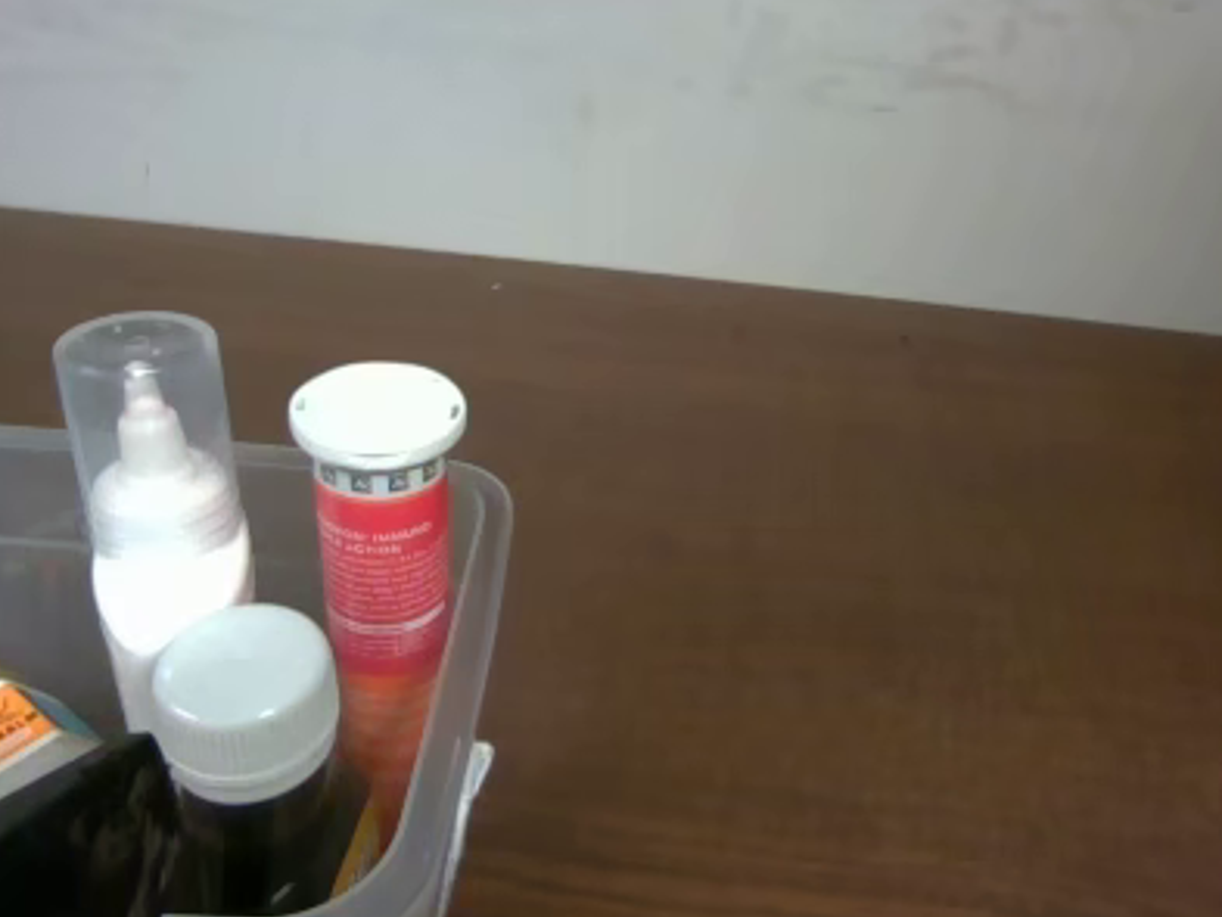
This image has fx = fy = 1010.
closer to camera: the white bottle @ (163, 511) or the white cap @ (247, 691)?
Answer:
The white cap
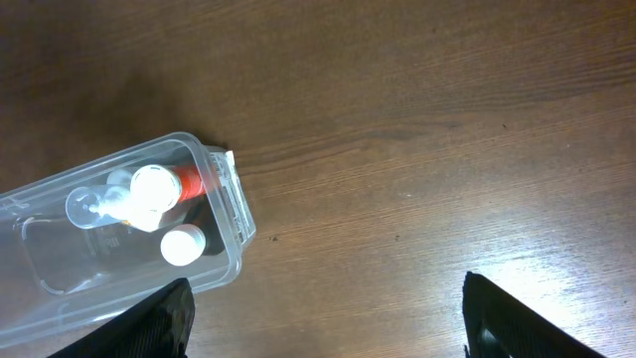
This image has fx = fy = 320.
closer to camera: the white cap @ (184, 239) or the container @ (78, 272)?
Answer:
The white cap
